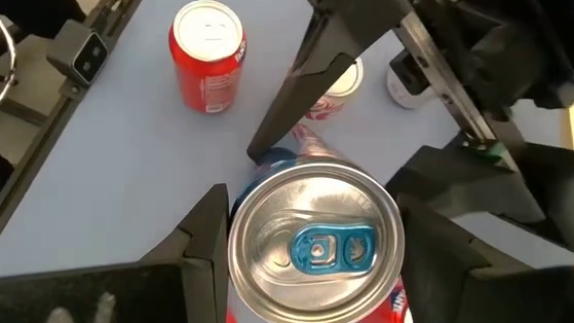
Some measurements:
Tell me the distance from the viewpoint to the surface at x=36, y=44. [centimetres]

Estimated at 107 cm.

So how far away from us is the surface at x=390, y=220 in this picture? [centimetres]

Roughly 9 cm.

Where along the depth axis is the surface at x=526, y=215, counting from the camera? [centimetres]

Estimated at 13 cm.

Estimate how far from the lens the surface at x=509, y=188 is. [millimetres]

128 mm from the camera.

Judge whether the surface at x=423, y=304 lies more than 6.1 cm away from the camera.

Yes.

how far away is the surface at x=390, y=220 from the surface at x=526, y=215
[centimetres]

It comes to 8 cm.

